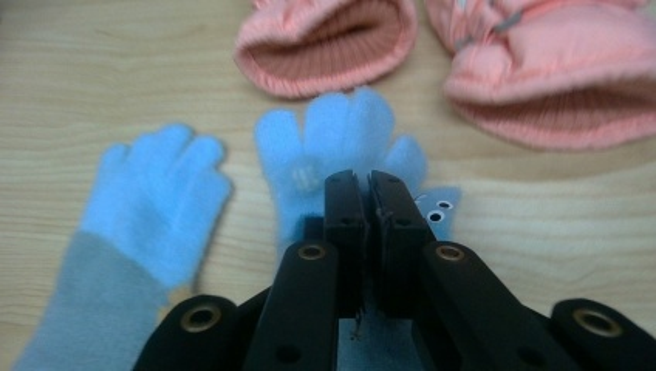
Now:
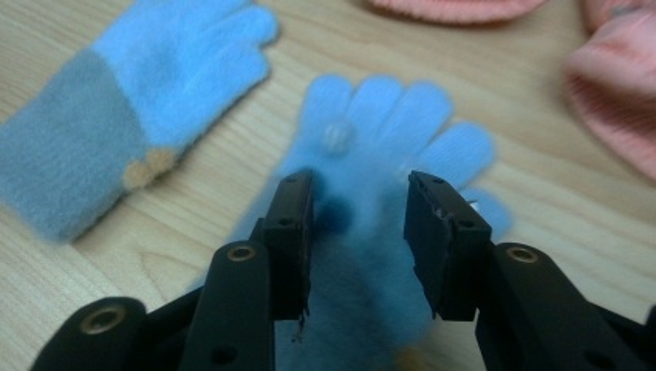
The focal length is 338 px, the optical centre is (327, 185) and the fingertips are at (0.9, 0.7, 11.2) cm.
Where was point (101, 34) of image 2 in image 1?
[83, 213]
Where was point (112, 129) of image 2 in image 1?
[131, 290]
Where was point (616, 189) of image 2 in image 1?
[518, 165]
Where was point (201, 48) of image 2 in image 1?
[171, 191]
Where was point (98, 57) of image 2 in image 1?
[91, 235]
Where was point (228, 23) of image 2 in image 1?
[184, 161]
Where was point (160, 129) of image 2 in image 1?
[169, 271]
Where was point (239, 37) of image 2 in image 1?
[197, 168]
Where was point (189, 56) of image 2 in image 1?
[165, 202]
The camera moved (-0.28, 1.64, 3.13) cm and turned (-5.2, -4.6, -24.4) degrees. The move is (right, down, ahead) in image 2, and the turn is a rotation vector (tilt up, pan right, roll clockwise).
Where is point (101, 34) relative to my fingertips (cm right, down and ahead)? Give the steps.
Match in image 1: (83, 213)
Lens distortion: small
With the camera's turn undone = (83, 213) rotated by (5.2, 4.6, 24.4) degrees = (135, 89)
Parallax in y = 89 - 34 = 55 px
Pixels from centre = 89 - 185 = -96 px
Depth = (focal length * move down - pixels from centre * move ahead) / parallax = (338 * 1.64 - (-96) * 3.13) / 55 = (554.32 - (-300.48)) / 55 = 854.8 / 55 = 15.5 cm
Right of the camera: about -10.5 cm
Down from the camera: about -7.0 cm
From the fingertips = (right, down, depth) - fingertips = (-10.5, -7.0, 15.5) - (0.9, 0.7, 11.2) = (-11.4, -7.7, 4.3) cm
If I closed now, would that point be between the fingertips? no
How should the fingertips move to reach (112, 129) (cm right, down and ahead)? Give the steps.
Match in image 1: (131, 290)
Lens distortion: small
With the camera's turn undone = (131, 290) rotated by (5.2, 4.6, 24.4) degrees = (149, 175)
Parallax in y = 175 - 129 = 46 px
Pixels from centre = 175 - 185 = -10 px
Depth = (focal length * move down - pixels from centre * move ahead) / parallax = (338 * 1.64 - (-10) * 3.13) / 46 = (554.32 - (-31.3)) / 46 = 585.62 / 46 = 12.7 cm
Right of the camera = (x - centre x) * depth / focal length = (112 - 327) * 12.7 / 338 = -8.1 cm
Down from the camera = (y - centre y) * depth / focal length = (129 - 185) * 12.7 / 338 = -2.1 cm
From the fingertips = (right, down, depth) - fingertips = (-8.1, -2.1, 12.7) - (0.9, 0.7, 11.2) = (-9.0, -2.8, 1.5) cm
If I closed now, would that point be between the fingertips? no
